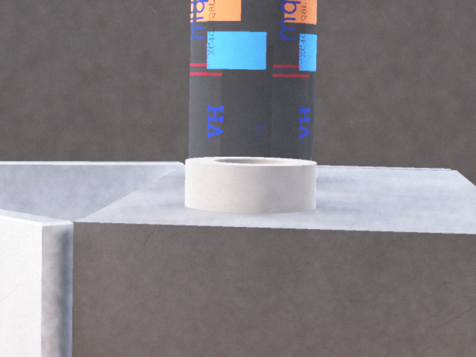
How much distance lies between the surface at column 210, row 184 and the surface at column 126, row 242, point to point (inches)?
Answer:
I get 2.5 inches.
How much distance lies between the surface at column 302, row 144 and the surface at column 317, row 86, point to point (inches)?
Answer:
I get 118.2 inches.
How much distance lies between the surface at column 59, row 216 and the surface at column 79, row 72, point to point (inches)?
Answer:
I get 117.8 inches.
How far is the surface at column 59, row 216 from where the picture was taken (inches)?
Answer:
About 30.2 inches from the camera.
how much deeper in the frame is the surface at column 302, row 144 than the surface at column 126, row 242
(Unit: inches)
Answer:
Around 8.0 inches, I think.
